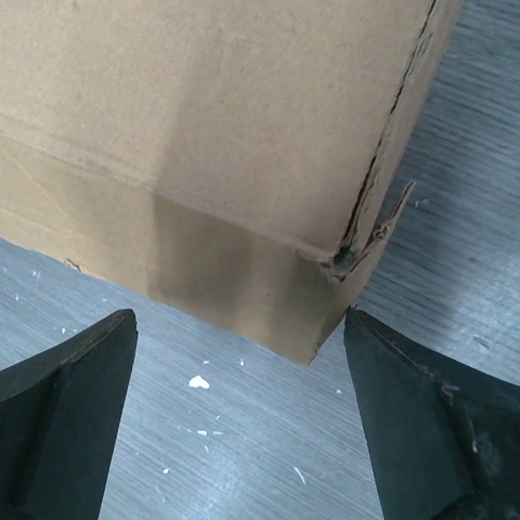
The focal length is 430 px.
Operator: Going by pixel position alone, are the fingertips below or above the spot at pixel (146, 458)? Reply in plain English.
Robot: In the image, the fingertips are above the spot at pixel (146, 458).
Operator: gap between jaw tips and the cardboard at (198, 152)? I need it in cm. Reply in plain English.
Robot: Around 6.2 centimetres to the cardboard.
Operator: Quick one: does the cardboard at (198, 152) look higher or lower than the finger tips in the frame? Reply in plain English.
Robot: In the frame, the cardboard at (198, 152) appears higher than the finger tips.
